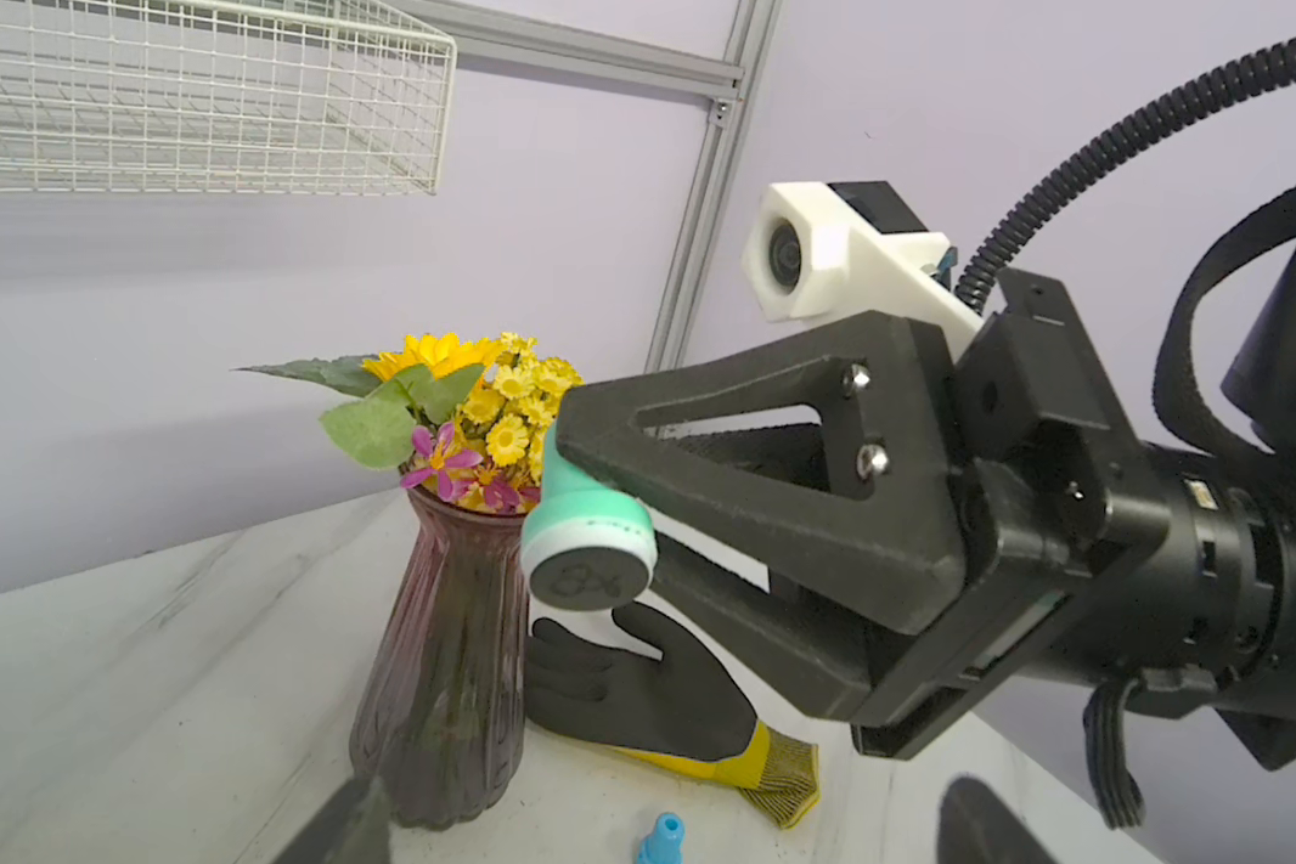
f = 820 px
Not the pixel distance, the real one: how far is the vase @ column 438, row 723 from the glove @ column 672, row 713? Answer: 191mm
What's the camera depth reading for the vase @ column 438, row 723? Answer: 456mm
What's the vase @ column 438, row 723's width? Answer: 81mm
